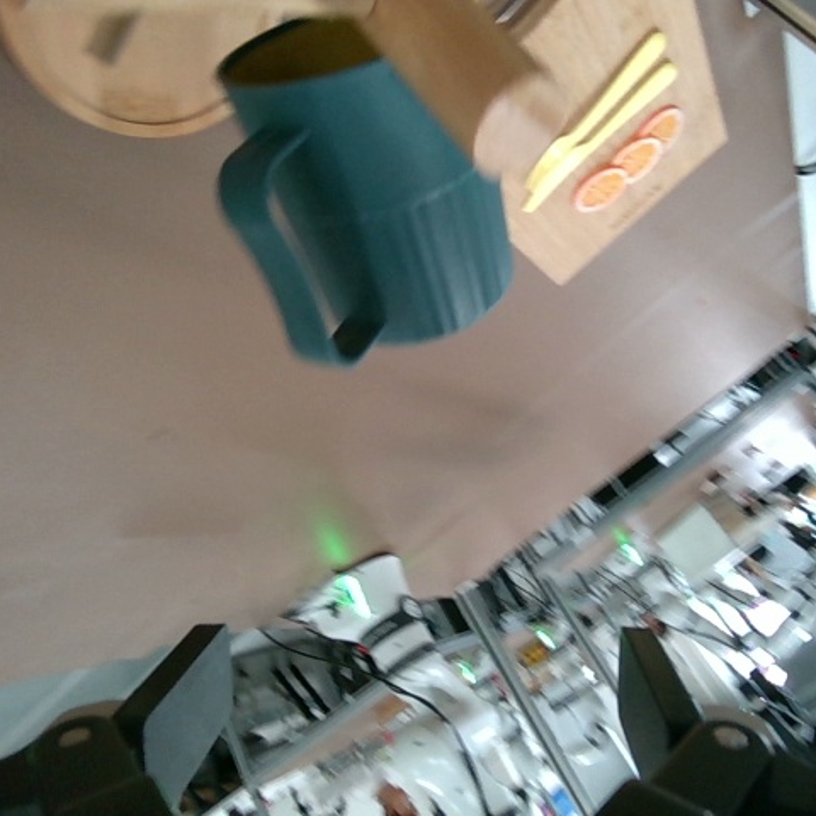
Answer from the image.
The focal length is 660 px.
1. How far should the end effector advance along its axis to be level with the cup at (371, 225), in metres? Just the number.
0.045
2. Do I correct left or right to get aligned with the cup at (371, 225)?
left
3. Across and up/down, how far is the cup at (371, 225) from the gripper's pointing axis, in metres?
0.018 left and 0.116 up
